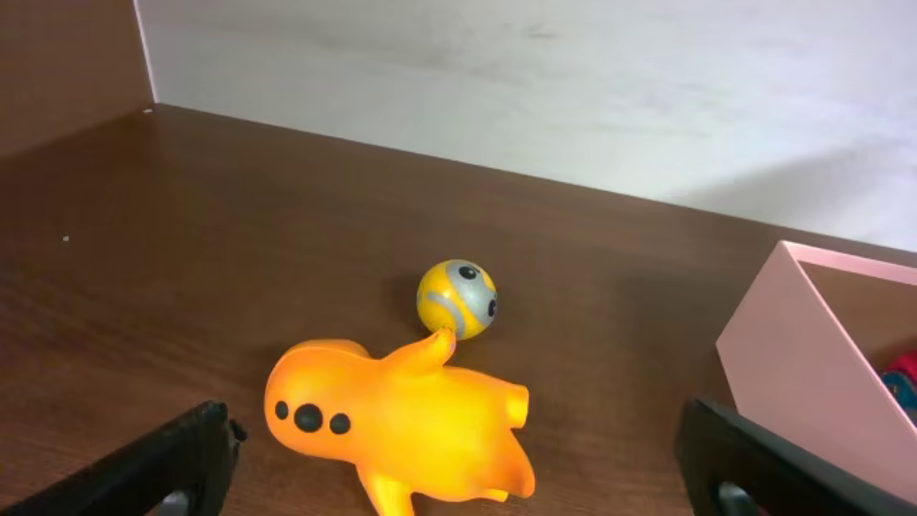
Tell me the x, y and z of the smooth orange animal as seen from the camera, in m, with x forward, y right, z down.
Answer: (0.215, -0.024, 0.072)
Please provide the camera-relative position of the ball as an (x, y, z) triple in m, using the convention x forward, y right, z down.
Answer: (0.306, -0.003, 0.022)
